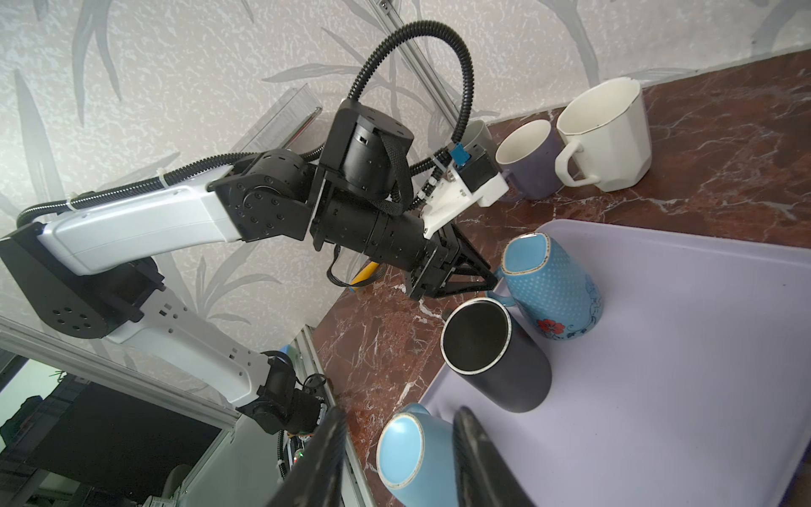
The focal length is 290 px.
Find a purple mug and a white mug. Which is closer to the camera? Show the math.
Purple mug: at (539, 154), depth ≈ 41.8 cm
White mug: at (623, 162), depth ≈ 34.3 cm
Comparison: 34.3 < 41.8
Closer: white mug
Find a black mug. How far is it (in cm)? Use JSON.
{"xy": [491, 352], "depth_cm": 26.6}
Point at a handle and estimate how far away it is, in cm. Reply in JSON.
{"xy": [561, 162], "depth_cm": 34.4}
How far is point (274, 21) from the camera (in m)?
0.642
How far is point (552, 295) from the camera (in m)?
0.294
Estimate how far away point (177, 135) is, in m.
0.611
